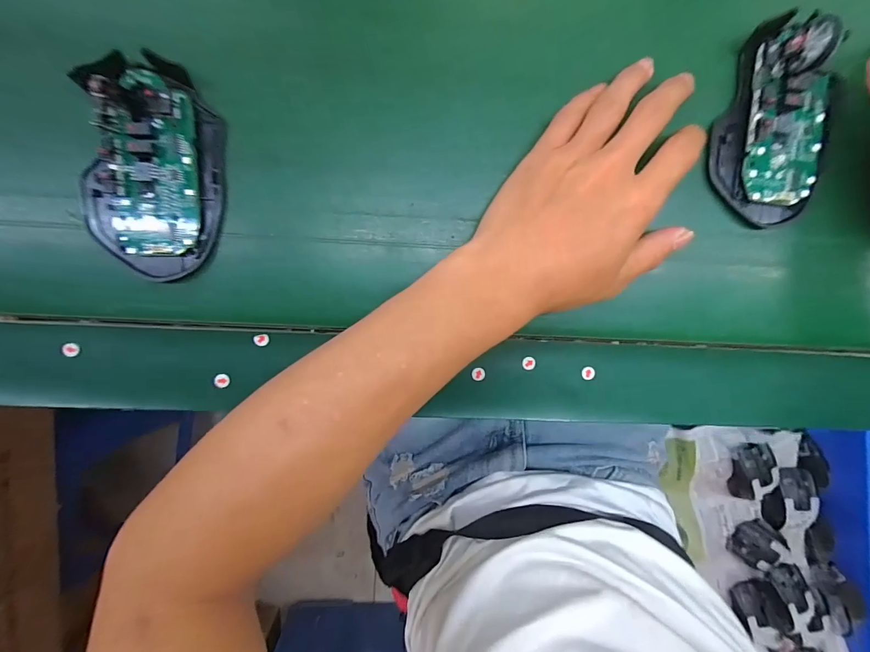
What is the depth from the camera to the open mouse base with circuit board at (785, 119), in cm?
22.8
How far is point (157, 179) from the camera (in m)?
0.206
